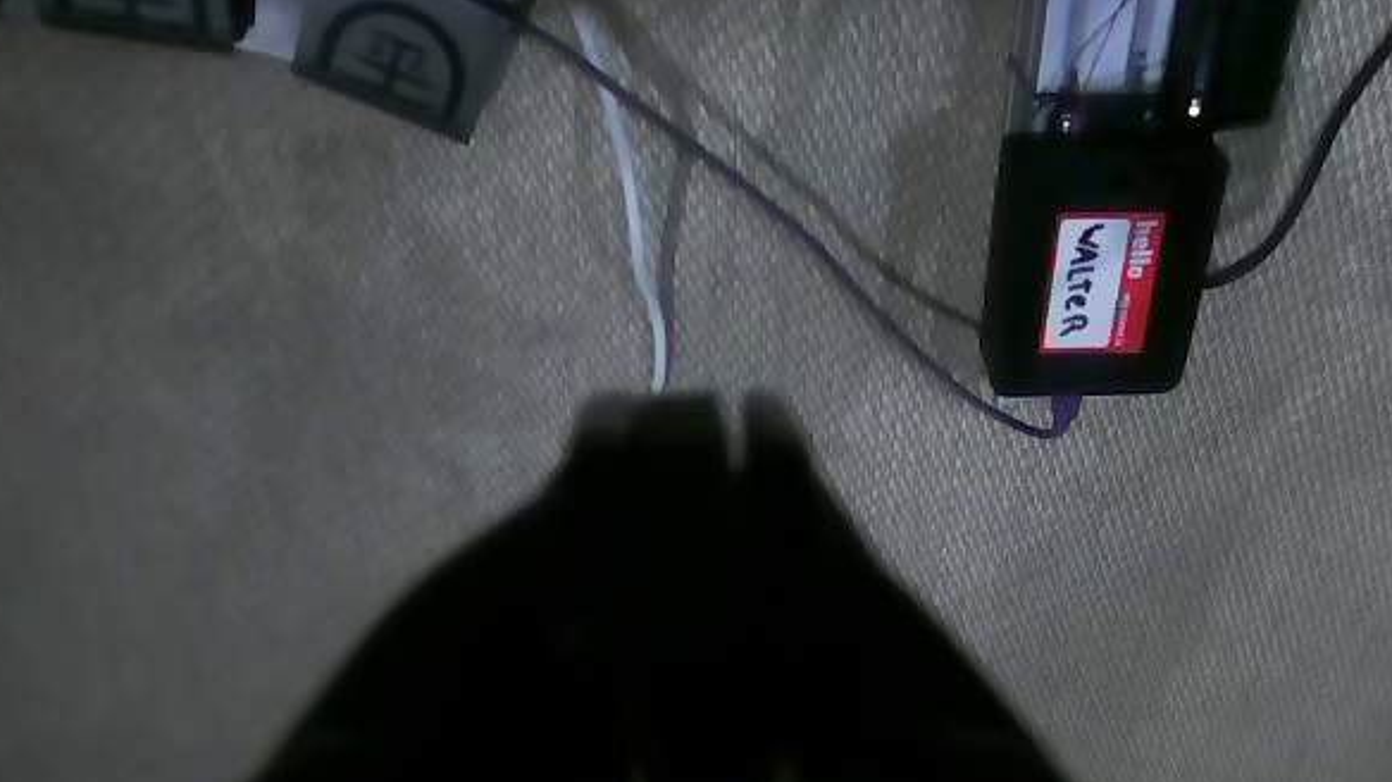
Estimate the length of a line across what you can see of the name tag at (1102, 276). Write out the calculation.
True size ~ 6.8 cm
Endpoints: (1092, 353), (1112, 213)
Size in pixels = sqrt((1112 - 1092)**2 + (353 - 213)**2) = 141 px
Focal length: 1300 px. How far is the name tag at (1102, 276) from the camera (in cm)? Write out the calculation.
Depth = focal length * true size / size in pixels = 1300 * 6.8 / 141 = 62.7 cm
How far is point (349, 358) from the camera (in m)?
0.741
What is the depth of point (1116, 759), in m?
0.927
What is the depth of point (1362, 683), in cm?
86.0
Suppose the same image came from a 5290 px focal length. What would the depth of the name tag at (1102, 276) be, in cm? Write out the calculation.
Depth = focal length * true size / size in pixels = 5290 * 6.8 / 141 = 255.1 cm
